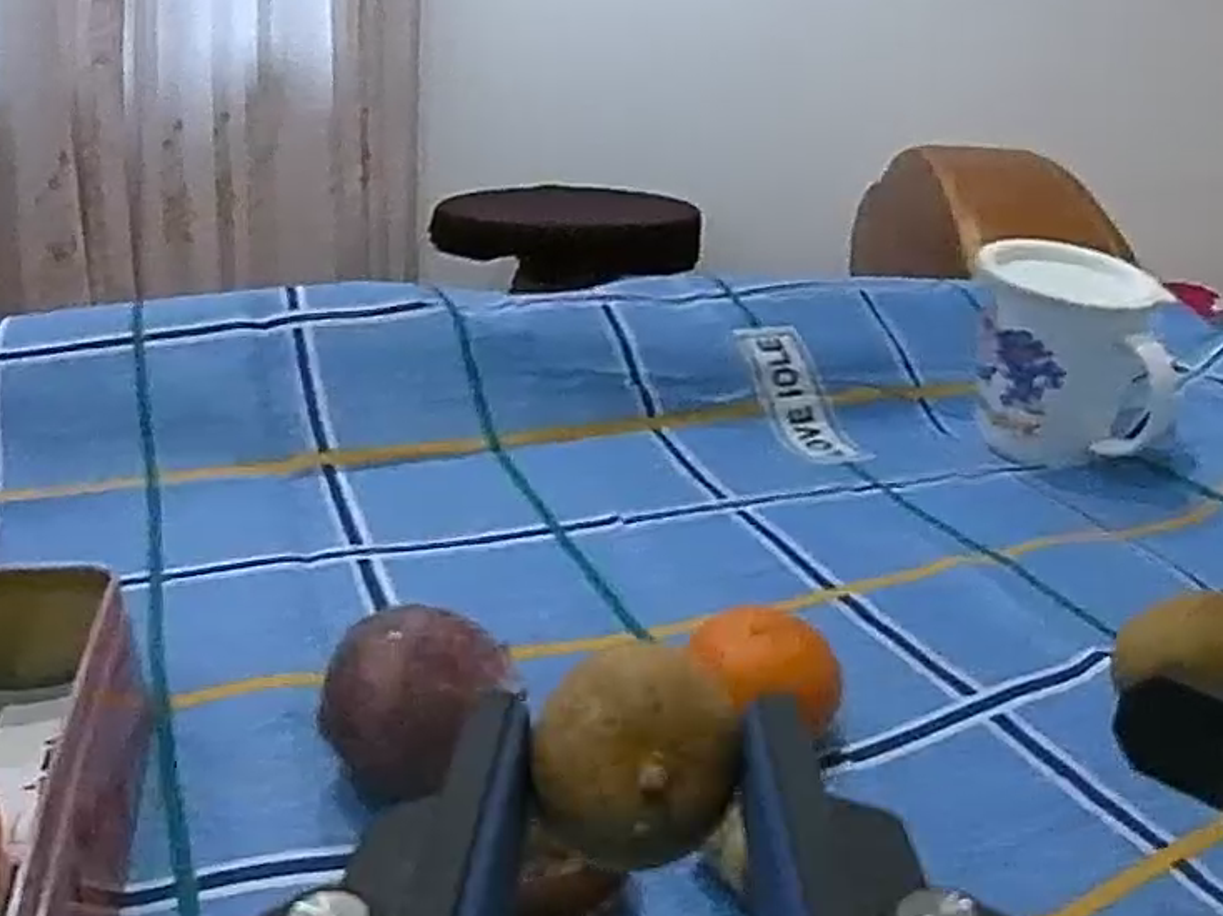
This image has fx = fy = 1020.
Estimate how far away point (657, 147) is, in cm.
256.1
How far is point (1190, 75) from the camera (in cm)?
226.6
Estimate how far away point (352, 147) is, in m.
2.22
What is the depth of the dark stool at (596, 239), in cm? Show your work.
Physical size: about 59.0 cm
Edge pixels: (429, 239), (700, 239)
Size in the image = 700 - 429 = 271 px
Depth = focal length * physical size / size in the image = 1020 * 59.0 / 271 = 222.1 cm
